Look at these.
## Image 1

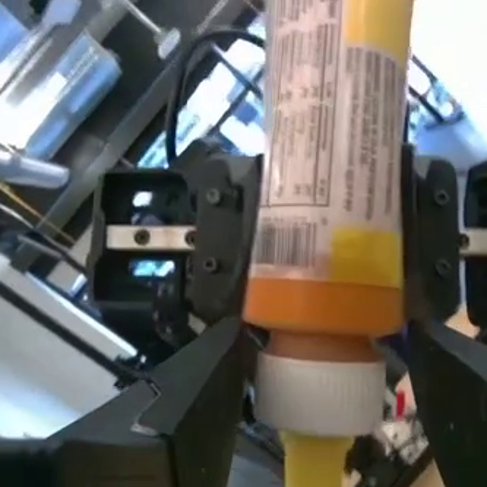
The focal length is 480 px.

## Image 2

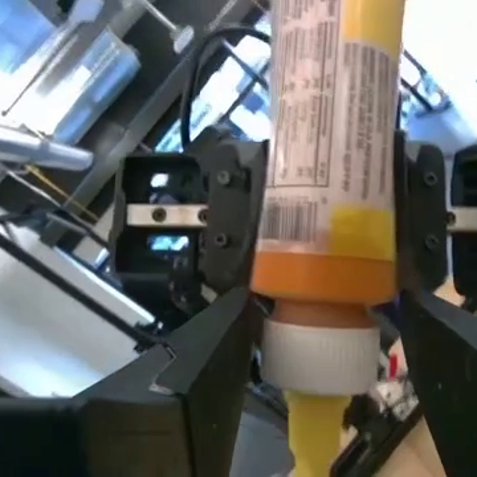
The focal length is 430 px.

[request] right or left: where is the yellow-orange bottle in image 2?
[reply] right
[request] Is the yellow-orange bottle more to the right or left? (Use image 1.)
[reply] right
